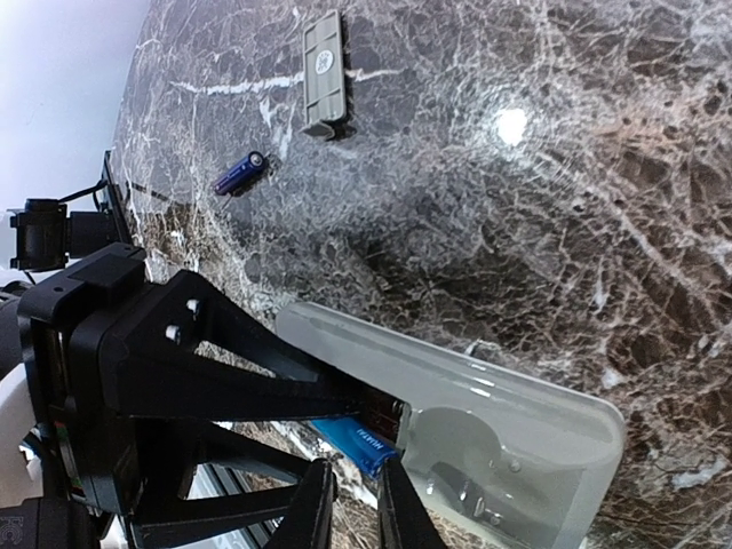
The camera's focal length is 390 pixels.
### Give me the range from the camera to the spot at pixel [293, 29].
172 millimeters

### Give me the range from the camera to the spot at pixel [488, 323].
109 millimeters

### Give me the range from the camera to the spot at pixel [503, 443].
87 millimeters

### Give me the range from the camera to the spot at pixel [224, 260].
223 millimeters

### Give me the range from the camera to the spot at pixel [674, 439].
70 millimeters

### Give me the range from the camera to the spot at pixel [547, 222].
95 millimeters

